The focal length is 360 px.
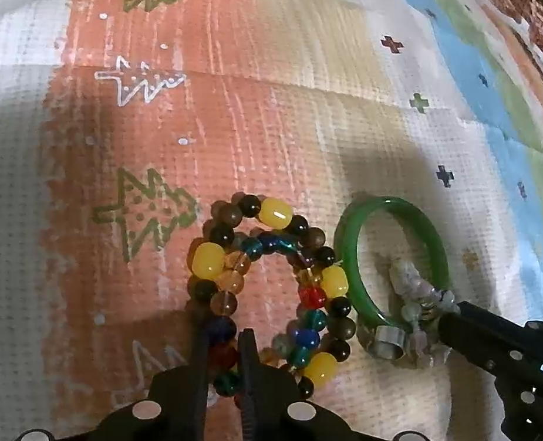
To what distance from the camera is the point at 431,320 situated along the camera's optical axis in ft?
0.555

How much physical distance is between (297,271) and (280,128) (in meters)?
0.072

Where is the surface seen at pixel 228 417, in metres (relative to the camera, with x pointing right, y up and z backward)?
(-0.014, -0.073, -0.119)

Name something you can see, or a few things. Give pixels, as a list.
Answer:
- beaded bracelets (269, 291)

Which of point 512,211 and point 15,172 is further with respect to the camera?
point 512,211

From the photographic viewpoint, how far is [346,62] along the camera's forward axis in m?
0.225

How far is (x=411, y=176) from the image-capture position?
21.2cm

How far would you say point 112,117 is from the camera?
0.463 ft

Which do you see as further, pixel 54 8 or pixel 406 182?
pixel 406 182

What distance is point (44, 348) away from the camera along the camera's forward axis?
9.9 cm

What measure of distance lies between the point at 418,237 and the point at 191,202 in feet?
0.427

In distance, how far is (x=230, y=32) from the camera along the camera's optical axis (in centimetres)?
19.1

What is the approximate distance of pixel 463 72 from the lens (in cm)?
30.3

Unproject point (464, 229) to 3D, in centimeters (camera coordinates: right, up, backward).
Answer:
(13.0, -0.3, -21.8)

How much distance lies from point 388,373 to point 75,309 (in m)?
0.142

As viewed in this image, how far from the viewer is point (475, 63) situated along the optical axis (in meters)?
0.331

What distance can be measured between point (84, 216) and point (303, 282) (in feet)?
0.307

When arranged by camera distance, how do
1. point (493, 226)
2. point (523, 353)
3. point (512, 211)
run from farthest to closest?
1. point (512, 211)
2. point (493, 226)
3. point (523, 353)
